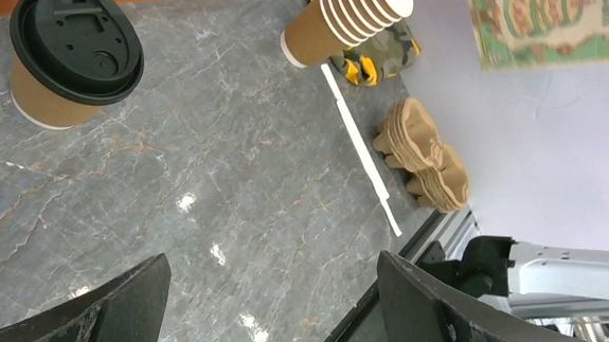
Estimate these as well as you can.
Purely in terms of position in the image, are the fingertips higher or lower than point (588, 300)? Higher.
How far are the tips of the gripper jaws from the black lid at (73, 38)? Around 23.0 cm.
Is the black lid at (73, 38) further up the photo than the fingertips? Yes.
